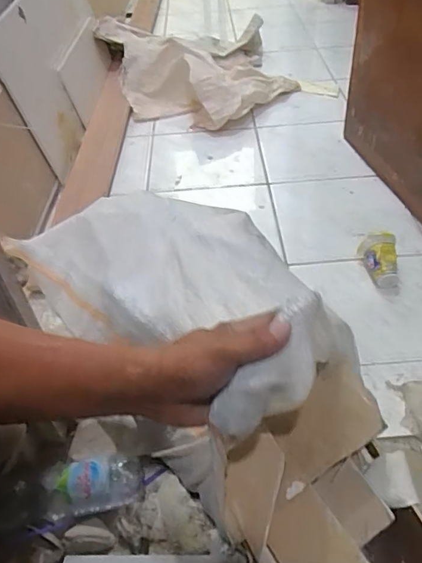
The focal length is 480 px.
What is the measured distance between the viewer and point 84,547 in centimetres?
61.7

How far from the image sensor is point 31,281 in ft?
2.61

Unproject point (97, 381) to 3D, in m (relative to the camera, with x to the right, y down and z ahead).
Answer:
(-0.090, 0.079, 0.384)

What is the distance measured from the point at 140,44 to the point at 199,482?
55.76 inches

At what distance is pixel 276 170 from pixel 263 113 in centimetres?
29.6

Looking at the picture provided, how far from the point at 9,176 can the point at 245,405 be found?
855 millimetres

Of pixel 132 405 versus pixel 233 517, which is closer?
pixel 132 405

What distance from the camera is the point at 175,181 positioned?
1.19 meters

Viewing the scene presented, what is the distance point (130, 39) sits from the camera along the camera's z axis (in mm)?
1538

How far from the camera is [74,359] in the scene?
391 mm

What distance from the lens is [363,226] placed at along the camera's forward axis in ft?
3.41

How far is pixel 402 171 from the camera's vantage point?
1047 millimetres

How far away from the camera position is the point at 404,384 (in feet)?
2.44

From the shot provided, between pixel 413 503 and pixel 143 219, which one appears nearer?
pixel 413 503

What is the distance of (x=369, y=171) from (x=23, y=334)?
99.4 cm

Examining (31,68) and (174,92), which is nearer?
(31,68)

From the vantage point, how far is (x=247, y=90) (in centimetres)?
138.2

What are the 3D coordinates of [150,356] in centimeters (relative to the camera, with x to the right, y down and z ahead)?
(-4.8, 5.9, 38.2)

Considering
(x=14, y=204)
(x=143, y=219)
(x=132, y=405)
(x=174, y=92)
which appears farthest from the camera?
(x=174, y=92)

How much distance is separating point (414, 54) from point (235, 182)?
477mm

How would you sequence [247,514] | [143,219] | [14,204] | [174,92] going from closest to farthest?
[247,514] → [143,219] → [14,204] → [174,92]

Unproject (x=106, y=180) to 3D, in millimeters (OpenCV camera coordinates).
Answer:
(-279, -271, 1276)

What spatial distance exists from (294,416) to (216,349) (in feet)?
0.64
